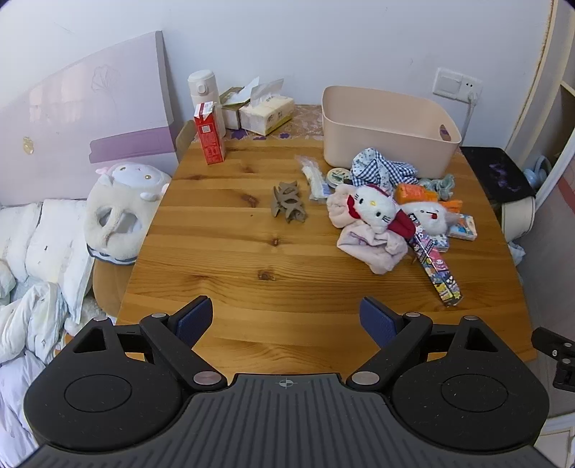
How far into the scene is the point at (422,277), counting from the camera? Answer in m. about 0.395 meters
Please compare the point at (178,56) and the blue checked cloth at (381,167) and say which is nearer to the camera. the blue checked cloth at (381,167)
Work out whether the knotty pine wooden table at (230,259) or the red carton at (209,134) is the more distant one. the red carton
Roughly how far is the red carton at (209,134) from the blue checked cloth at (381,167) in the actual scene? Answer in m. about 0.344 meters
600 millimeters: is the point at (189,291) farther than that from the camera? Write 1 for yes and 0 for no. 0
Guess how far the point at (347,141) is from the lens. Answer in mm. about 474 millimeters
